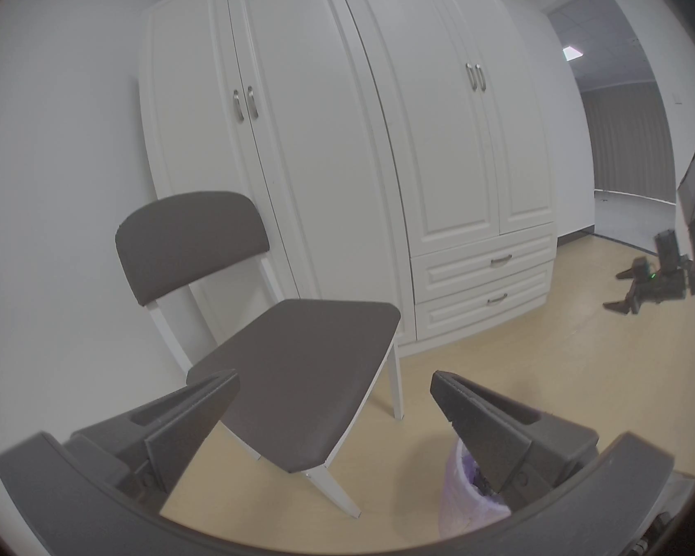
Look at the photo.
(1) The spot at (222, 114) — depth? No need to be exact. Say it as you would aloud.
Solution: nineteen inches
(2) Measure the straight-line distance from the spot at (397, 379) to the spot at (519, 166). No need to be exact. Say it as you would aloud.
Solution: thirty-five inches
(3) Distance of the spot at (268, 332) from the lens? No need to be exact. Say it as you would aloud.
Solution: nineteen inches
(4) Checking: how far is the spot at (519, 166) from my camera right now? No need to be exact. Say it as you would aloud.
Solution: twenty-five inches
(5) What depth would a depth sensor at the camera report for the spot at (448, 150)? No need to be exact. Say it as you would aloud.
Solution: twenty-four inches
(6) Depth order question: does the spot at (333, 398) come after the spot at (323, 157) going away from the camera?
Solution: no
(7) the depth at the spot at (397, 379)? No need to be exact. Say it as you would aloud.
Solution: twenty-two inches
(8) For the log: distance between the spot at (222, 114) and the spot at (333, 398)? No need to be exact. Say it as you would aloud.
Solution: thirty-one inches
